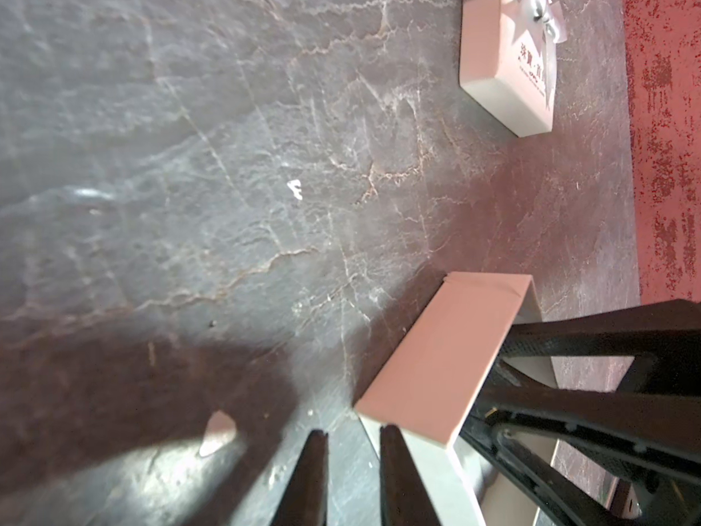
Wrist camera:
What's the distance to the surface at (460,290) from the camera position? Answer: 15 centimetres
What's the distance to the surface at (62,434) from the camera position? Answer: 7 centimetres
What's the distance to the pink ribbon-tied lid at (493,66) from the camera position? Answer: 16 centimetres
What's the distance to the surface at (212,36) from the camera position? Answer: 9 centimetres
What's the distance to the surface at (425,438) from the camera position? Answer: 11 centimetres
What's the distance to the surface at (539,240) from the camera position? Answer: 25 centimetres
